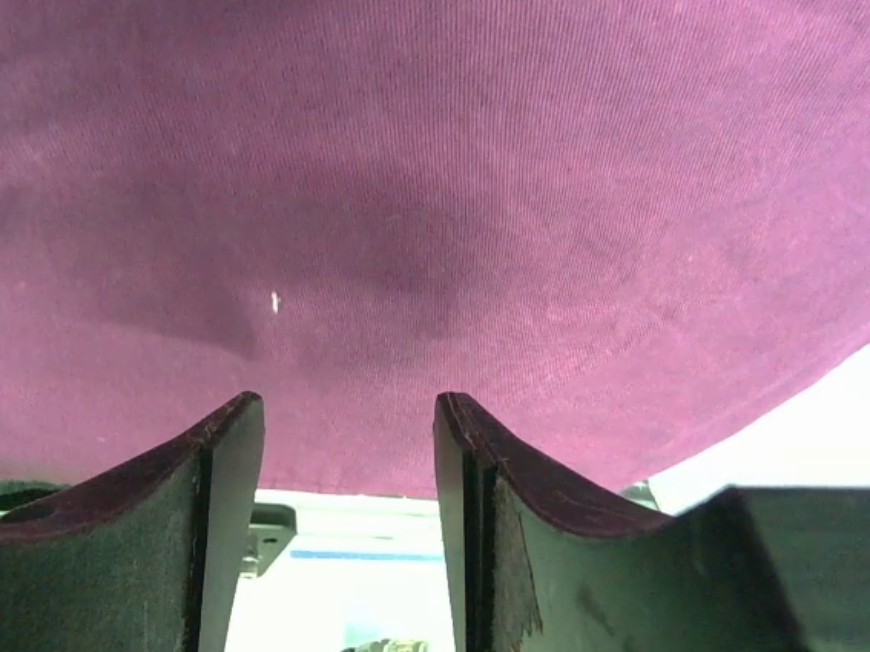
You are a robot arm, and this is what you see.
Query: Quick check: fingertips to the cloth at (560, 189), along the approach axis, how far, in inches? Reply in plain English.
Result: That'd be 0.8 inches.
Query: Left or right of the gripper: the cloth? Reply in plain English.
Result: The answer is right.
